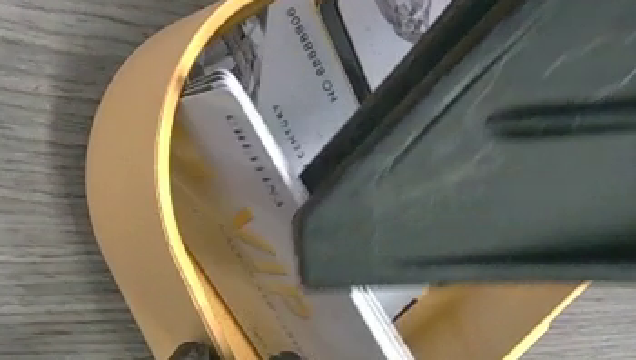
depth check: the point at x=402, y=284 vs the point at x=33, y=166, which is farther
A: the point at x=402, y=284
B: the point at x=33, y=166

B: the point at x=33, y=166

depth check: the point at x=375, y=6 vs the point at x=402, y=62, which is farther
A: the point at x=375, y=6
B: the point at x=402, y=62

A: the point at x=375, y=6

depth check: the point at x=504, y=333 vs the oval dish at x=128, y=175, which is farther
A: the oval dish at x=128, y=175
B: the point at x=504, y=333

B: the point at x=504, y=333

depth check: the point at x=111, y=266 vs the point at x=393, y=308, which is farther
A: the point at x=111, y=266
B: the point at x=393, y=308

B: the point at x=393, y=308

Give an estimate of the distance between the point at x=33, y=166 and the oval dish at x=128, y=175.
A: 3.7 centimeters
B: 7.3 centimeters

A: 3.7 centimeters

